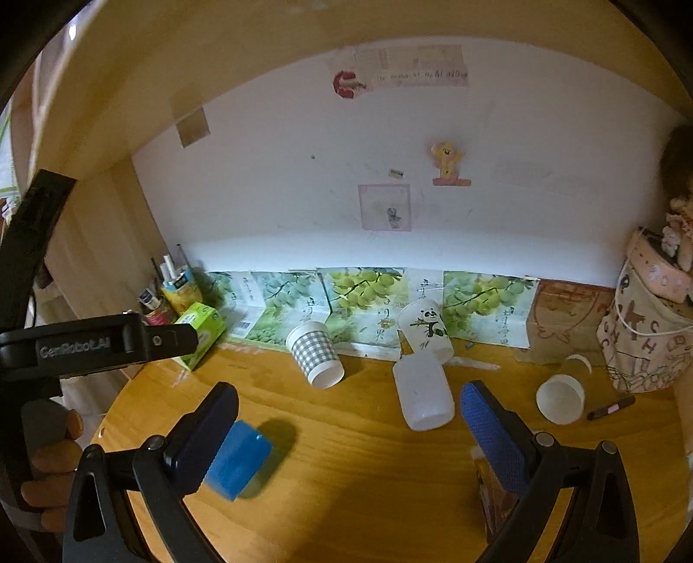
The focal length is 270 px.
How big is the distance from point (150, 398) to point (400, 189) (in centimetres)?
59.0

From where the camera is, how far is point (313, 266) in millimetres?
455

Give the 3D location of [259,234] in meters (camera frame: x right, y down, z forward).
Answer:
(-0.160, -0.125, 0.444)

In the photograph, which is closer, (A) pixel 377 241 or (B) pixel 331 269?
(A) pixel 377 241

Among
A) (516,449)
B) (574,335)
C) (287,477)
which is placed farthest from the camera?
(574,335)

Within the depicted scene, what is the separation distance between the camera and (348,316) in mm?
494

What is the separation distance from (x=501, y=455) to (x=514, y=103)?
1.117 ft

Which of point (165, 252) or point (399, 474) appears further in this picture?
point (165, 252)

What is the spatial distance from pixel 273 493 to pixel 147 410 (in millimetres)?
327

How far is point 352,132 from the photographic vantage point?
290 mm

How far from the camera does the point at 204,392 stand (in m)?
0.410

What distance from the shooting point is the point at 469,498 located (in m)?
0.221

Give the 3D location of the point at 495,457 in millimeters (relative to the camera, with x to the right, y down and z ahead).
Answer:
(51, 54, 74)

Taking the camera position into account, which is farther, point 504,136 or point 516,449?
point 504,136

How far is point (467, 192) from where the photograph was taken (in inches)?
11.66

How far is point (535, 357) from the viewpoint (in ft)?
1.107

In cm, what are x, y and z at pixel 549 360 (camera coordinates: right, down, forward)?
(30.8, 8.6, 32.5)

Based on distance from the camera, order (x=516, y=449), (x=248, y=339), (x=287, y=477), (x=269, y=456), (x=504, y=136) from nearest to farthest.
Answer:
(x=516, y=449), (x=504, y=136), (x=287, y=477), (x=269, y=456), (x=248, y=339)

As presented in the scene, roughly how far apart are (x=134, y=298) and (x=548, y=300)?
818 mm

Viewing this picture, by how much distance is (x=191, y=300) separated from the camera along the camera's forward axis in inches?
20.87

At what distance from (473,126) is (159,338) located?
0.353 metres

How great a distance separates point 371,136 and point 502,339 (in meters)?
0.356

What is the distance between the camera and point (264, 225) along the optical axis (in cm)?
42.9
